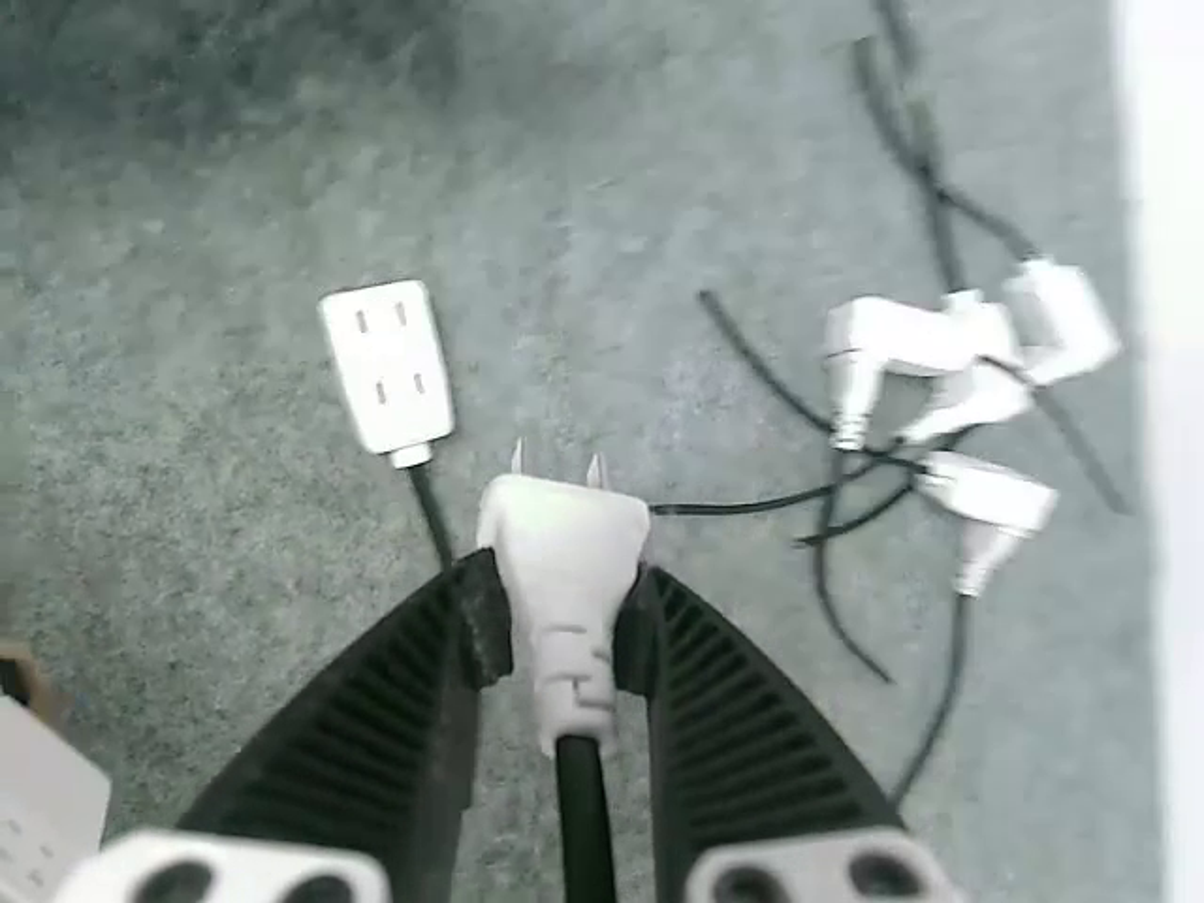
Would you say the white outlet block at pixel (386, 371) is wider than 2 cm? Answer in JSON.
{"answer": true}
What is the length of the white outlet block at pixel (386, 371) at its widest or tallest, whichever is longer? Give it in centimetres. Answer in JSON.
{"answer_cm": 5.0}
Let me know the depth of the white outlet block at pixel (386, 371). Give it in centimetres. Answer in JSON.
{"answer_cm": 25.7}
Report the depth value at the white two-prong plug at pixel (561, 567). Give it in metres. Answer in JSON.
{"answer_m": 0.127}
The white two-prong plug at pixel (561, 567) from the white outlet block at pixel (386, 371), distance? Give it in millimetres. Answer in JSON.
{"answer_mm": 149}
